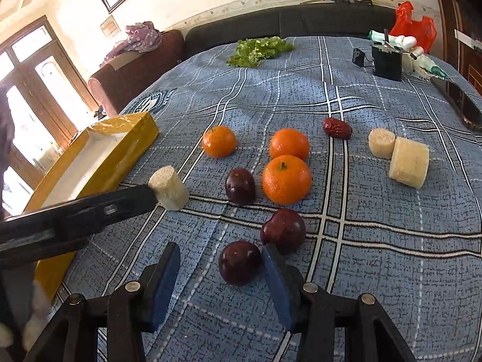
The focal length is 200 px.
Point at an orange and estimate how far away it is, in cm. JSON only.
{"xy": [287, 179], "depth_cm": 13.3}
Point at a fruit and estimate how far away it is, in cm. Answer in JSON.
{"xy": [239, 259], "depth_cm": 11.2}
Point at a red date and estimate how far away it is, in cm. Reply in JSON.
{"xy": [339, 129], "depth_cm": 16.2}
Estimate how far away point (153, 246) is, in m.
0.169
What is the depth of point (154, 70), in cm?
131.3
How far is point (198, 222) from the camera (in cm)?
17.0
